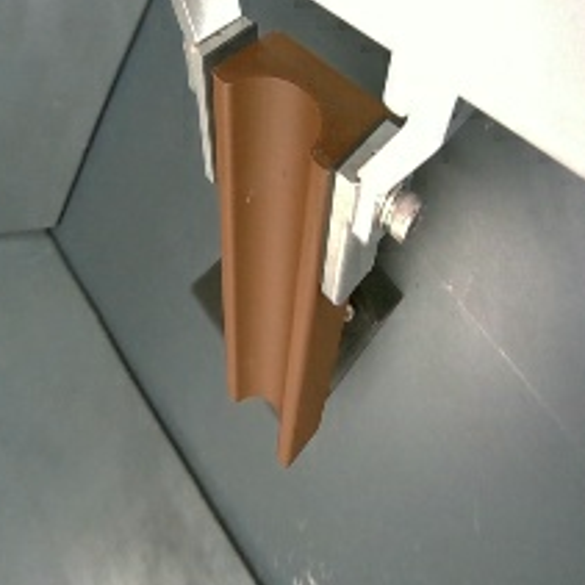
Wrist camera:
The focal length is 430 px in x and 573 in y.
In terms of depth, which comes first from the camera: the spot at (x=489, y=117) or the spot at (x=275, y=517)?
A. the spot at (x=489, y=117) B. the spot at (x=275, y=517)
A
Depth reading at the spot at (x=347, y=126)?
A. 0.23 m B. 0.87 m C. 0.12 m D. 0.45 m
C
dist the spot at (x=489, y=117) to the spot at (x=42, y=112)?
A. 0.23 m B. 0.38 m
B
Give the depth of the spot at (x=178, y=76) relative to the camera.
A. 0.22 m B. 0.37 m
B
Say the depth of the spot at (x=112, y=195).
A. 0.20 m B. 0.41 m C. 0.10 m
B
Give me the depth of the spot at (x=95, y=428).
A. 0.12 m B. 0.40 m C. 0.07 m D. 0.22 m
B
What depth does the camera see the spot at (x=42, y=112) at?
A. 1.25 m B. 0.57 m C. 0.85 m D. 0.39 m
D
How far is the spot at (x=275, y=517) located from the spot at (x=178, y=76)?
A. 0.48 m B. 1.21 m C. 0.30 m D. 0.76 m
C
